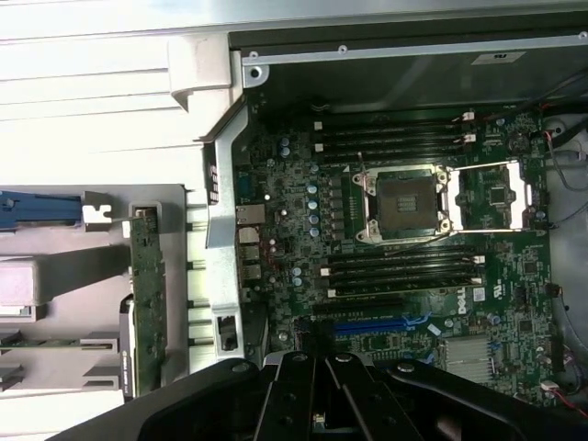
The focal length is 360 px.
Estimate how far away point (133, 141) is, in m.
0.367
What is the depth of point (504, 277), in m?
0.356
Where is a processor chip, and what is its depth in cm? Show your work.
Location: (407, 201)
Opposite edges: (378, 205), (436, 202)
Span in the image = √((436 - 378)² + (205 - 202)²) = 58 px
Actual span ≈ 5.7 cm
Distance = focal length · actual span / span in the image = 360 · 5.7 / 58 = 35.4 cm
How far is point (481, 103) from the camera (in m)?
0.341
